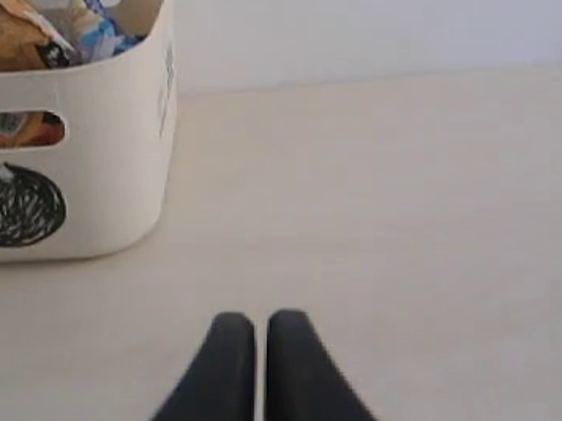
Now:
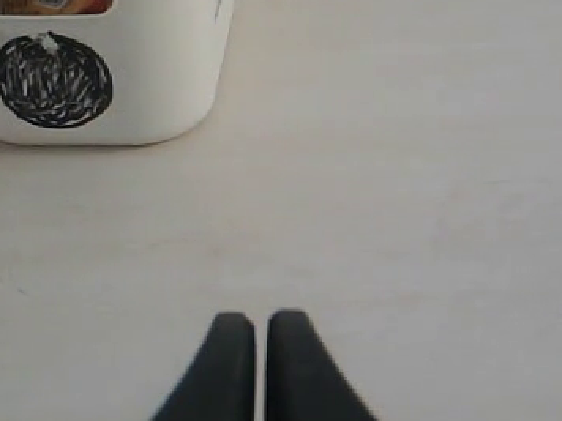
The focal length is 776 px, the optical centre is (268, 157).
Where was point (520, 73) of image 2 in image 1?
[440, 171]
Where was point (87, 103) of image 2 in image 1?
[41, 223]
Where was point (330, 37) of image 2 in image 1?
[268, 140]
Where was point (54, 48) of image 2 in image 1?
[9, 177]
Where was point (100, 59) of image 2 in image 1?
[53, 184]
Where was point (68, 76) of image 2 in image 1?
[23, 200]
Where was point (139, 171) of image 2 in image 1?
[92, 285]
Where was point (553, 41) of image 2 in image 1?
[469, 139]
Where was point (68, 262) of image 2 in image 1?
[27, 383]
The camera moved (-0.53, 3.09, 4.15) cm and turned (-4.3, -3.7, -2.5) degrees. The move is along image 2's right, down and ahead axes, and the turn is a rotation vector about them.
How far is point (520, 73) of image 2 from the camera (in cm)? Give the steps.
Match in image 1: (440, 171)
Lens distortion: small
With the camera's turn undone = (440, 171) rotated by (4.3, 3.7, 2.5) degrees = (494, 121)
Disparity in y = 121 - 73 = 48 px
Pixels from centre = 121 - 157 = -36 px
Depth = (focal length · move down - pixels from centre · move ahead) / disparity = (776 · 3.09 - (-36) · 4.15) / 48 = (2397.84 - (-149.4)) / 48 = 2547.24 / 48 = 53.1 cm
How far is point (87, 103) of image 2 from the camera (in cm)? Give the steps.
Match in image 1: (41, 223)
Lens distortion: small
With the camera's turn undone = (41, 223) rotated by (4.3, 3.7, 2.5) degrees = (94, 155)
Disparity in y = 155 - 103 = 52 px
Pixels from centre = 155 - 157 = -2 px
Depth = (focal length · move down - pixels from centre · move ahead) / disparity = (776 · 3.09 - (-2) · 4.15) / 52 = (2397.84 - (-8.3)) / 52 = 2406.14 / 52 = 46.3 cm
